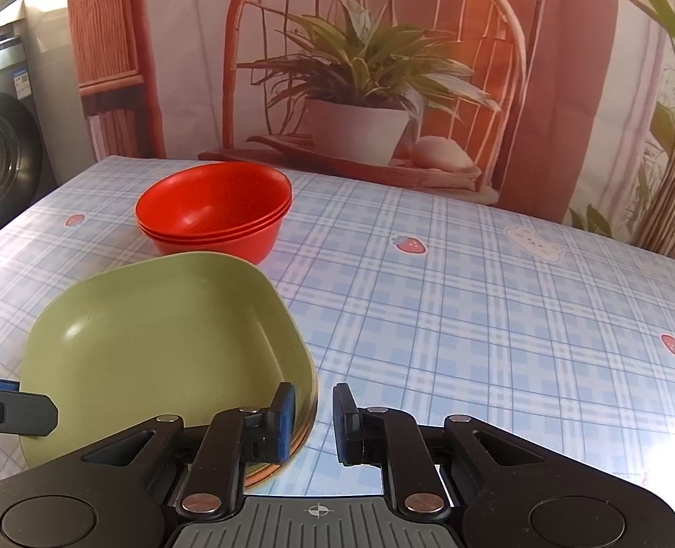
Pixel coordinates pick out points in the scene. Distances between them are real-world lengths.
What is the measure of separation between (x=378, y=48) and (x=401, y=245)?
0.282 m

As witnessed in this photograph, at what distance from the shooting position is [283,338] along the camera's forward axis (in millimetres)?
167

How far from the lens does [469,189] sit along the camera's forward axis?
52.2cm

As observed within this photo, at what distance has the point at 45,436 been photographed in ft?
0.370

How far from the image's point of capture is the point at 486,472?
0.197 ft

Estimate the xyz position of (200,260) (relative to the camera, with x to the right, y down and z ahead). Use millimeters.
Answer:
(-73, -8, 195)

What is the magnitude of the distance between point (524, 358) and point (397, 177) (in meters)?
0.356

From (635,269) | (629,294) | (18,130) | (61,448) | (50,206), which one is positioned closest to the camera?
(61,448)

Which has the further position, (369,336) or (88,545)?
(369,336)

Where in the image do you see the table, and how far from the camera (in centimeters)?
(483, 304), 27.0 centimeters

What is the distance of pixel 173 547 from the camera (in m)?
0.039

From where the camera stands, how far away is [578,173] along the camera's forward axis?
453 millimetres

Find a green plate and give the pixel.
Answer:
(164, 339)

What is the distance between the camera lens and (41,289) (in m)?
0.257

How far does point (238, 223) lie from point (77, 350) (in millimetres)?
176

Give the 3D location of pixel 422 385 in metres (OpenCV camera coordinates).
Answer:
(0.051, 0.065, 0.213)

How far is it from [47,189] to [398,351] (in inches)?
58.37

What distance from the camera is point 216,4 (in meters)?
0.412
